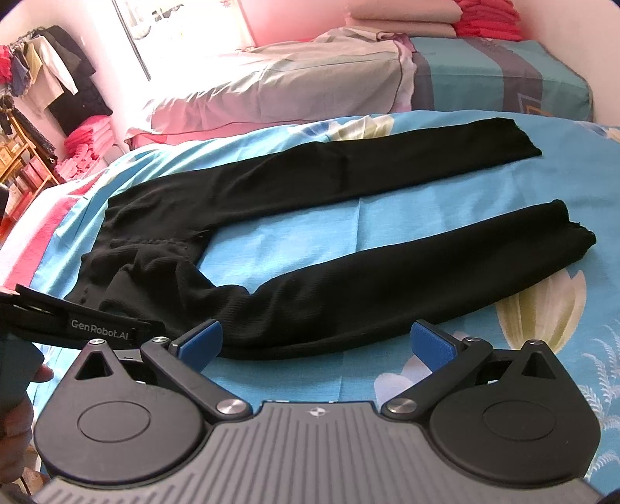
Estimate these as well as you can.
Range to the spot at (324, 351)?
roughly 24.2 cm
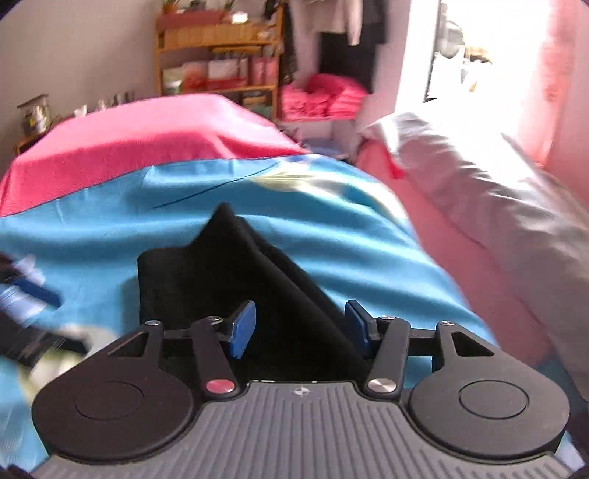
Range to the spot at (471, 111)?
roughly 90.6 cm
